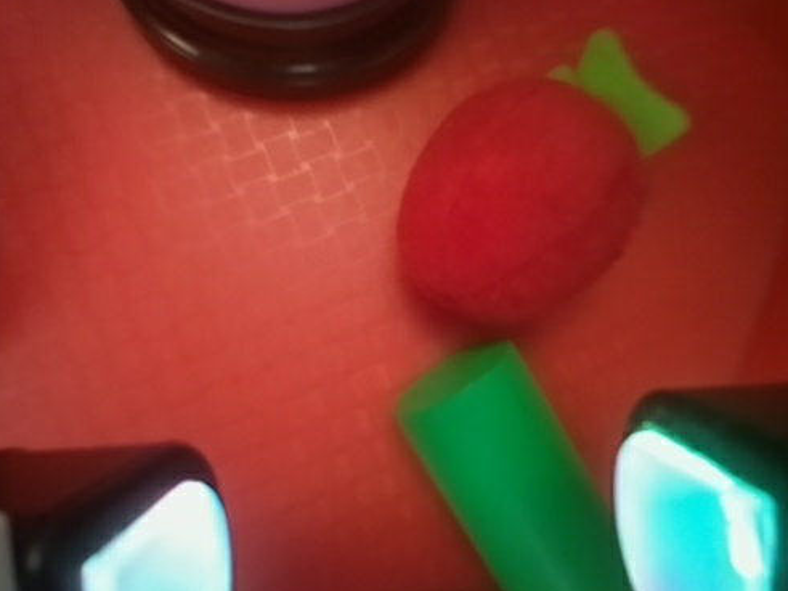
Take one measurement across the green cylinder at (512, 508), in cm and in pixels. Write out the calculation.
True size ≈ 2.8 cm
Opposite edges: (469, 535), (585, 466)
Apparent size = √((585 − 469)² + (535 − 466)²) = 135 px
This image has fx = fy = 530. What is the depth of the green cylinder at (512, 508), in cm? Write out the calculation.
Distance = focal length × true size ÷ apparent size = 530 × 2.8 ÷ 135 = 11.0 cm
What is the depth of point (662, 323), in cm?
14.0
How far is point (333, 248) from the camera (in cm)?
12.6
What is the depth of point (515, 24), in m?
0.14
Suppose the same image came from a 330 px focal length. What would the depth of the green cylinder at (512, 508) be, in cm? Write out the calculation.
Distance = focal length × true size ÷ apparent size = 330 × 2.8 ÷ 135 = 6.8 cm
